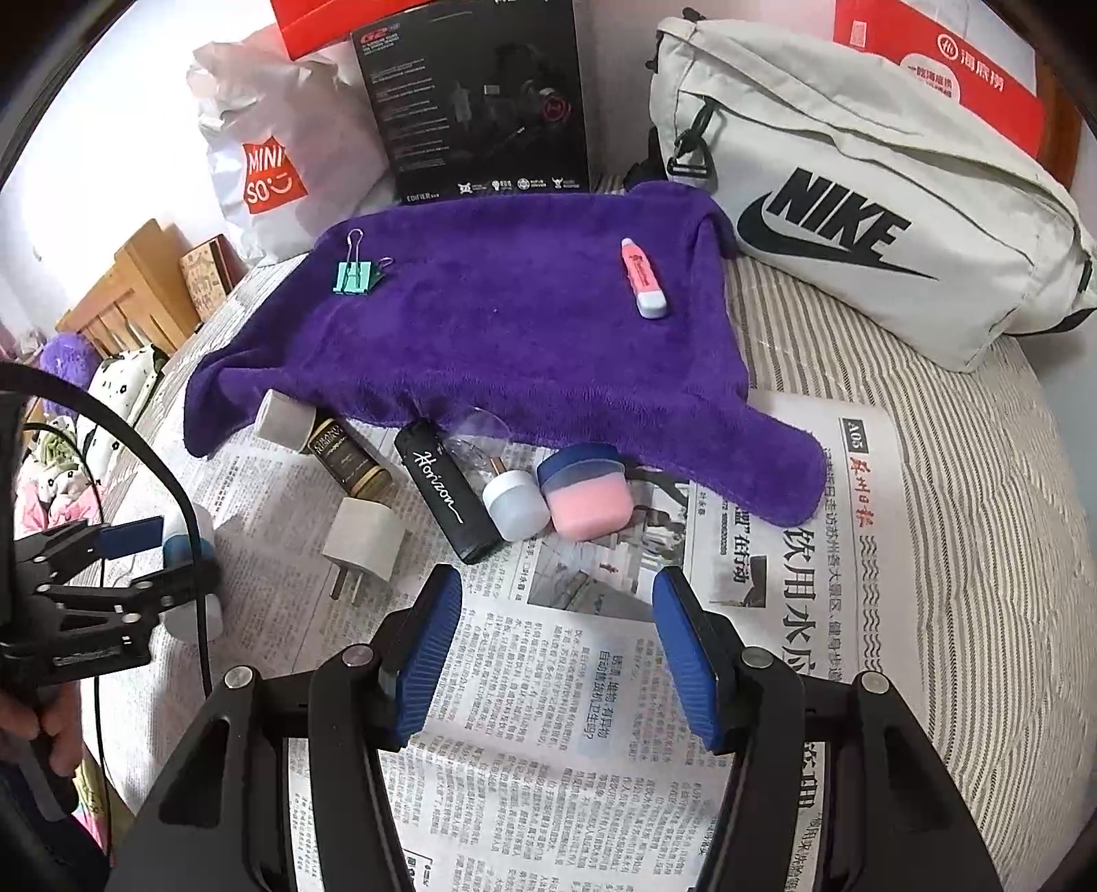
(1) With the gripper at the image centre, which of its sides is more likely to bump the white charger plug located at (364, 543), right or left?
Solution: Left.
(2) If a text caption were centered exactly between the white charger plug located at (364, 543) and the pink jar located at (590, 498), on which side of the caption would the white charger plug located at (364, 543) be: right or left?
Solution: Left.
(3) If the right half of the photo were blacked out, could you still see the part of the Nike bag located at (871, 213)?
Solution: No.
